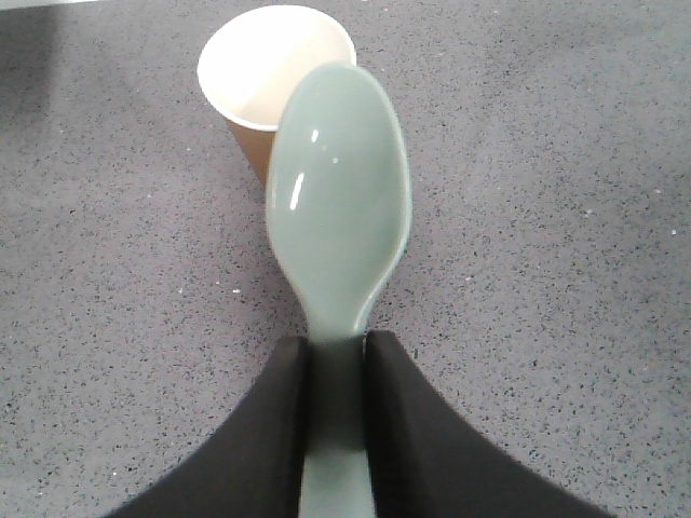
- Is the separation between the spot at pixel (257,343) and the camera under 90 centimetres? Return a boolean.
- true
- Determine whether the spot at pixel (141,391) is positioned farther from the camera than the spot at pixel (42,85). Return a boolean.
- false
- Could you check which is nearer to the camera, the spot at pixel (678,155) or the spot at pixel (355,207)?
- the spot at pixel (355,207)
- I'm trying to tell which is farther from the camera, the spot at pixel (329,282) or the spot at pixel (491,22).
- the spot at pixel (491,22)
